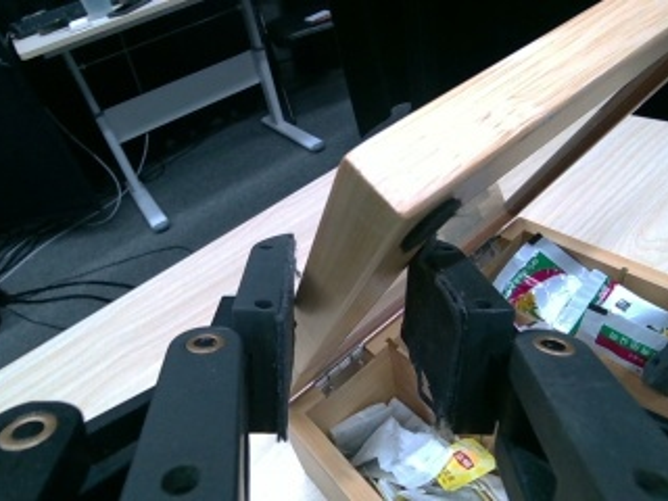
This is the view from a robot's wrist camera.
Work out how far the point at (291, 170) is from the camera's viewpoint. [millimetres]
roughly 1913 millimetres
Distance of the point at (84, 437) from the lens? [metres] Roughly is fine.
roughly 0.06 metres
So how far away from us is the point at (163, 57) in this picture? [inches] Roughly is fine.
roughly 71 inches
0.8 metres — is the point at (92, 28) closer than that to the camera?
no
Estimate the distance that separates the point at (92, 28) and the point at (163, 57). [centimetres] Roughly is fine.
roughly 59 centimetres
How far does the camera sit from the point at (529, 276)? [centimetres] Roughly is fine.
roughly 32 centimetres
